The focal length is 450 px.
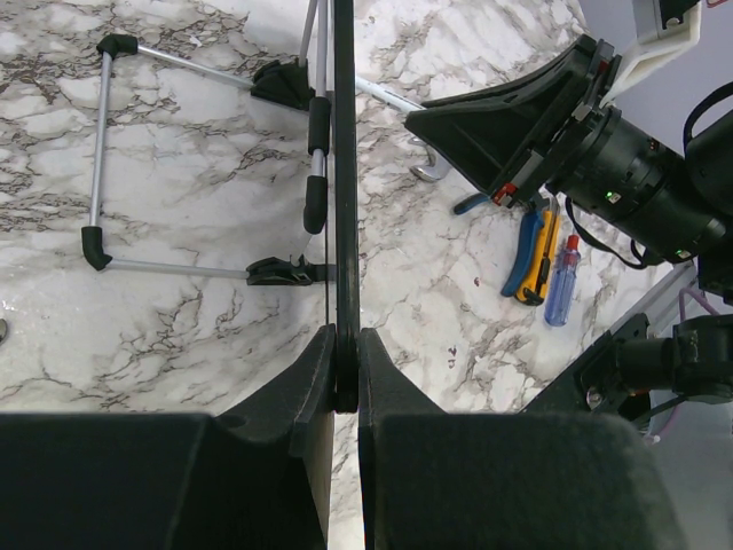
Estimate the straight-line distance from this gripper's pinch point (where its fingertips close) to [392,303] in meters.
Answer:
0.239

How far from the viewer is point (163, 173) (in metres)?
0.296

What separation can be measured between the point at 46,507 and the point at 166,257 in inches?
11.13

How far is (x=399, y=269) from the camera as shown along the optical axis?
397 mm

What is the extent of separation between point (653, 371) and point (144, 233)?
54.6 cm

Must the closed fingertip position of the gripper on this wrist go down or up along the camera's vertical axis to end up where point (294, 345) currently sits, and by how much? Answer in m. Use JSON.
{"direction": "down", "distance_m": 0.029}

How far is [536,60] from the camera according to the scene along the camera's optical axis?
0.594 metres

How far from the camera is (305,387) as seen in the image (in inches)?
3.67

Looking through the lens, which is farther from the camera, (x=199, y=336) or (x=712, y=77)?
(x=712, y=77)

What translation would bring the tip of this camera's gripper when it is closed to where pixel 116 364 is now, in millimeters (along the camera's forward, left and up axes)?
(114, 143, -31)

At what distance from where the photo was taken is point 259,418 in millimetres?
76

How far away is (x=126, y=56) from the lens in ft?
0.969

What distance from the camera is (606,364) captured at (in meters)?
0.543

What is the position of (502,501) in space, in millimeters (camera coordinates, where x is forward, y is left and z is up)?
(30, -9, -15)

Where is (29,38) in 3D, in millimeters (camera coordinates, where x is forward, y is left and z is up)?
(266, 204, 145)

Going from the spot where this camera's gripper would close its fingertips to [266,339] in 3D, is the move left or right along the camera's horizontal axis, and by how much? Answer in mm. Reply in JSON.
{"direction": "left", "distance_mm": 67}

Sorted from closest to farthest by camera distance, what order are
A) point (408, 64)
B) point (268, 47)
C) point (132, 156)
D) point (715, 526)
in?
point (132, 156)
point (268, 47)
point (408, 64)
point (715, 526)

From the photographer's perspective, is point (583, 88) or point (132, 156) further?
point (132, 156)

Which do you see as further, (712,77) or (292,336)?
(712,77)

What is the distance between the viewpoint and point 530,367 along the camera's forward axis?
477mm

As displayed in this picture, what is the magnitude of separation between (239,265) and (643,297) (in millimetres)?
591

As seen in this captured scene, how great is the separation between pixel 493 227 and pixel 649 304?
1.116 feet

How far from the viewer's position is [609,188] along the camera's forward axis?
0.273 m

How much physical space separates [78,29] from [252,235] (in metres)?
0.167

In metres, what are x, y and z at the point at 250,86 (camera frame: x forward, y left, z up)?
(0.341, 0.092, 0.148)

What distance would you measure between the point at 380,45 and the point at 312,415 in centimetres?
43.3

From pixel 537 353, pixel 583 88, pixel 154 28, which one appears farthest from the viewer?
pixel 537 353
